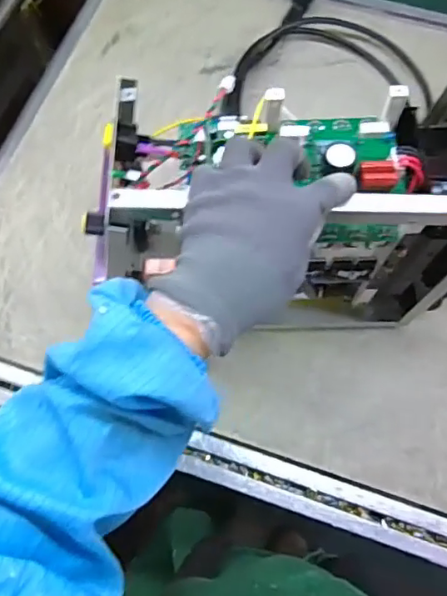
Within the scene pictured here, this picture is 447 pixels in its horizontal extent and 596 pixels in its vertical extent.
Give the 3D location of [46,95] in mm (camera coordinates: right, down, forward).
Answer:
(-234, -268, 689)

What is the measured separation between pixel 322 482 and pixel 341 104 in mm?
462

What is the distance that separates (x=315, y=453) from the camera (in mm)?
541

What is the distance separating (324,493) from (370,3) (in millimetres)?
651

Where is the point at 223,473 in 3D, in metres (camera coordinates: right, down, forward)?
(0.000, 0.170, 0.544)

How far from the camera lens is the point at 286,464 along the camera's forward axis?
54.8 cm

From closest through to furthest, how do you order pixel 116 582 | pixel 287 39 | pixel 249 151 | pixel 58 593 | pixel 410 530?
1. pixel 58 593
2. pixel 116 582
3. pixel 249 151
4. pixel 410 530
5. pixel 287 39

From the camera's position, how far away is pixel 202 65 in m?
0.706

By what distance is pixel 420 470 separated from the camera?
0.535m

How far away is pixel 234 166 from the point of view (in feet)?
1.098

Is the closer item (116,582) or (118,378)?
(118,378)

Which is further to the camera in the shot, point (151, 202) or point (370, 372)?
point (370, 372)

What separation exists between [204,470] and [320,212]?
0.314m

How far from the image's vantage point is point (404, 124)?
44.2 cm

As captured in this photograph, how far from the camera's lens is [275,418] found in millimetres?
554

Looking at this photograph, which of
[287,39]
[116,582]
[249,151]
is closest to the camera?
[116,582]

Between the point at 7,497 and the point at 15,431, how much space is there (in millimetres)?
38

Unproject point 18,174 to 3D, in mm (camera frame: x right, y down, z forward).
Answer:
(-252, -153, 653)

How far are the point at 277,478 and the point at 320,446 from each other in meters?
0.052

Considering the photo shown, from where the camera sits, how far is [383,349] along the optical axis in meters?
0.579

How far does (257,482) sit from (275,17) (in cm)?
60.4

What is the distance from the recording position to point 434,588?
0.955m

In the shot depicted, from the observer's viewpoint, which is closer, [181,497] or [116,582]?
[116,582]
